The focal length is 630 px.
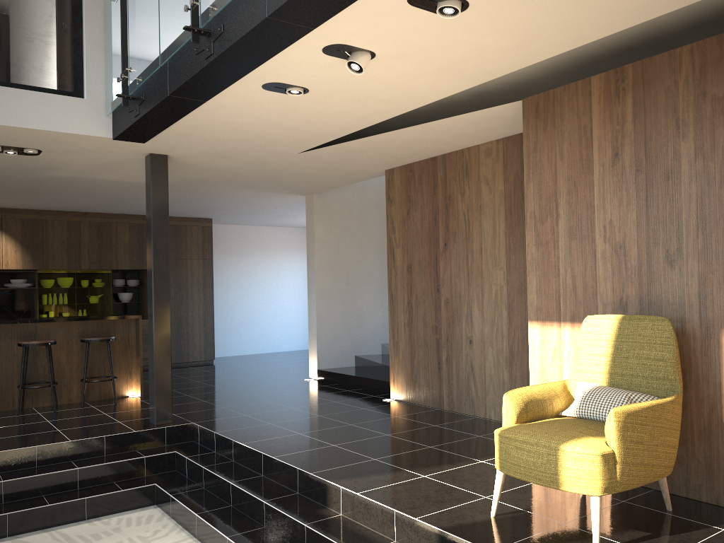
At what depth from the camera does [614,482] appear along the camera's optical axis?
306 cm

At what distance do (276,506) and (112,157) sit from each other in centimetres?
400

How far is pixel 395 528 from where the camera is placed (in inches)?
143

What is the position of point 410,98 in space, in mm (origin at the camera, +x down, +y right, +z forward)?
(-1343, 358, 4640)

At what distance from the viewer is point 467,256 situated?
20.7ft

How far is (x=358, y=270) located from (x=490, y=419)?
3.85 meters

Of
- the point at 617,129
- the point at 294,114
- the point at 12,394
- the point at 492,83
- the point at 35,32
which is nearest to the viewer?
the point at 617,129

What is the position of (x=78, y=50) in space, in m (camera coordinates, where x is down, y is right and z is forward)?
(-2.02, -2.50, 5.52)

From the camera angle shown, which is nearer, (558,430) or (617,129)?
(558,430)

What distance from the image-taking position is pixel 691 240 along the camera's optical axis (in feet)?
12.1

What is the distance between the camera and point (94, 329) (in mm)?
7754

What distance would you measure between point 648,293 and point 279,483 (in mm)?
2966

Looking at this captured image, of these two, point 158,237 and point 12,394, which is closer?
point 158,237

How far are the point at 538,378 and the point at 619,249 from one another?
1129 millimetres

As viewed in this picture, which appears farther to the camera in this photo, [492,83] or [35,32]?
[35,32]

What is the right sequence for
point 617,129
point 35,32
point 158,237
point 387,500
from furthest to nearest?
point 35,32 > point 158,237 > point 617,129 > point 387,500

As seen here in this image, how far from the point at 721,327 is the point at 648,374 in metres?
0.49

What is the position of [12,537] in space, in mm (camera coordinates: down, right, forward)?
(1971, -2675, 4797)

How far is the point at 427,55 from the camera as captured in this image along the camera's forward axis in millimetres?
3788

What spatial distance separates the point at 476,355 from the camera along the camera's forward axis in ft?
20.4

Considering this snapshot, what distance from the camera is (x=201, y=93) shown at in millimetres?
4361

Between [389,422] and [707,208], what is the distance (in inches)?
137

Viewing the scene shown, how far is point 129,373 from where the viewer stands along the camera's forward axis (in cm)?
799
